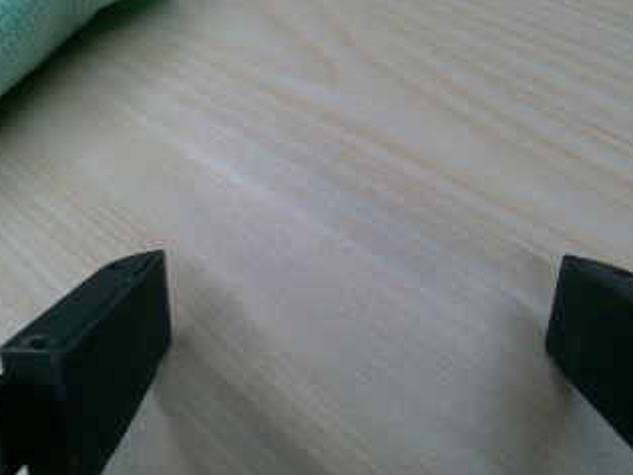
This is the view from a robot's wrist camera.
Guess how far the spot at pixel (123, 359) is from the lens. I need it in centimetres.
About 6.7 centimetres.
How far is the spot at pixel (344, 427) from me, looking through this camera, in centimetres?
I'd say 9.1 centimetres.
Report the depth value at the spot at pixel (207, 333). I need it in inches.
3.9 inches or so.
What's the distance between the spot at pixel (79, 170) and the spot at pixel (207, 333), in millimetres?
I'd say 62 millimetres.
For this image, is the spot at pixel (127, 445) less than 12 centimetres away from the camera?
yes
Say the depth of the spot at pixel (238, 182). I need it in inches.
About 4.7 inches.
